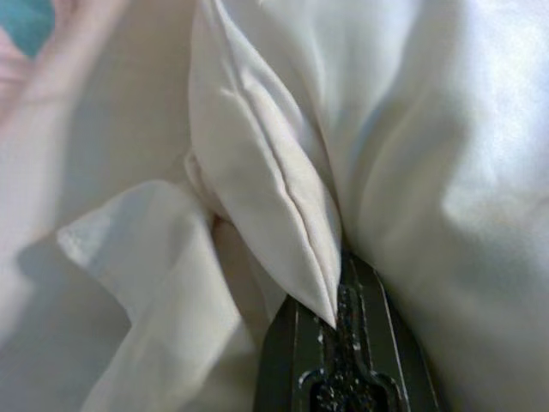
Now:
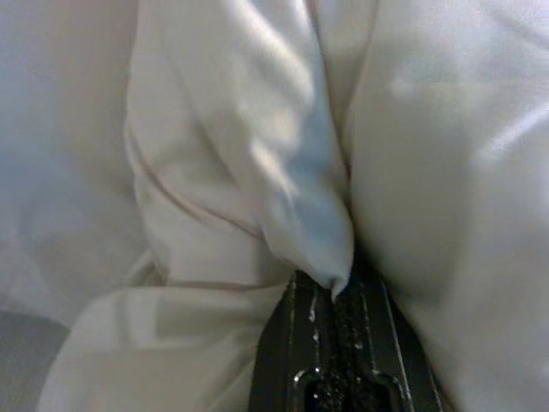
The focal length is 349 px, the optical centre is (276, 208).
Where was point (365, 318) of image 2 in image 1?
on the gripper
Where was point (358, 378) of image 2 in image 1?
on the gripper
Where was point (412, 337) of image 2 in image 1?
on the gripper
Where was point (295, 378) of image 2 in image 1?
moved
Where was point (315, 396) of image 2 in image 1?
on the gripper
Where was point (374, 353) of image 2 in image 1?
on the gripper
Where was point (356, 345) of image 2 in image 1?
on the gripper
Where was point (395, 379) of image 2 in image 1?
on the gripper
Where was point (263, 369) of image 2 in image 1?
on the gripper
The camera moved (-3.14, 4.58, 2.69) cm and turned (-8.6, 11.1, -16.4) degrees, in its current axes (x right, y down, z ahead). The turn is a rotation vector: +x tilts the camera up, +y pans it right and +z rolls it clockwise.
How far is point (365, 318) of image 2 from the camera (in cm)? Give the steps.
Same point in image 1: it moves with the camera, so can't triangulate
Depth ~ 7.0 cm
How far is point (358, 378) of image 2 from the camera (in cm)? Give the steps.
Same point in image 1: it moves with the camera, so can't triangulate
Depth ~ 6.3 cm
